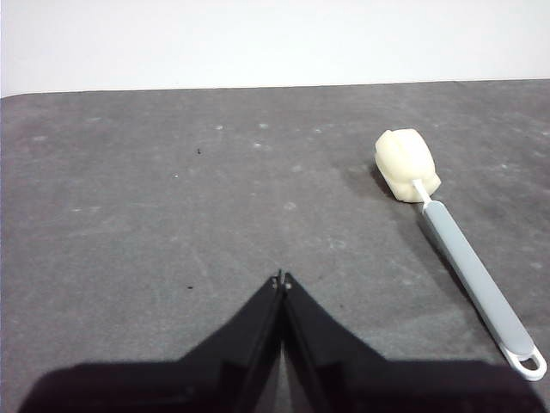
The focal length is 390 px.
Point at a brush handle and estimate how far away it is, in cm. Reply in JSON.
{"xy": [509, 331], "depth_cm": 25.0}
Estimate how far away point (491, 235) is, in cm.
35.9
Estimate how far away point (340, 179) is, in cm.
44.3
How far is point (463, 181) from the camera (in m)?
0.445
